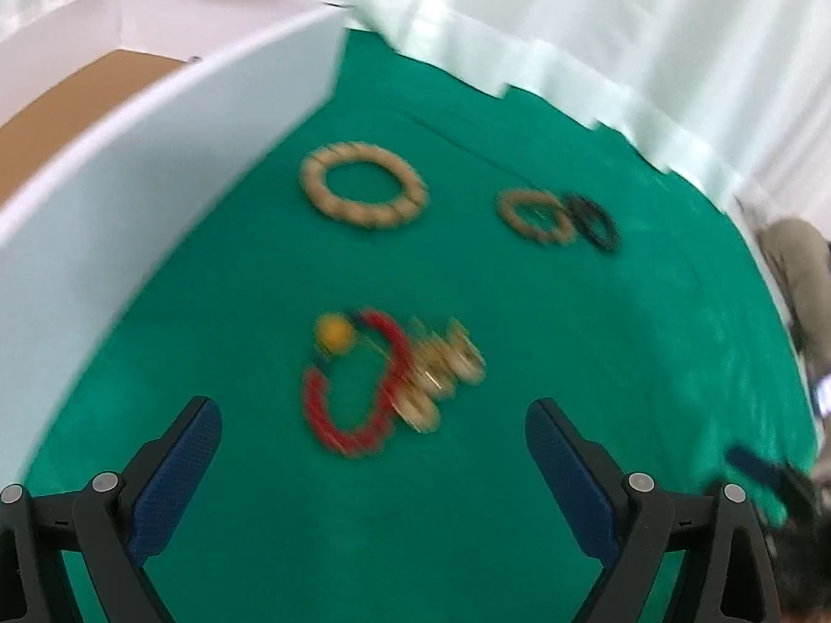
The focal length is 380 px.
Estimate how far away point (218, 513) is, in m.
0.14
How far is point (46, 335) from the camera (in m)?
0.12
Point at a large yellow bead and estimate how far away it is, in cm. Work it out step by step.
Position in the image: (335, 332)
Edges: (335, 313), (335, 354)
Span in pixels = 354 - 313 = 41 px
Actual span ≈ 2.1 cm
Depth = focal length * actual span / span in pixels = 380 * 2.1 / 41 = 19.5 cm
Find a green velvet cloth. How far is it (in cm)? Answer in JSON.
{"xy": [428, 564], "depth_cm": 15.0}
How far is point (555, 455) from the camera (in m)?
0.09
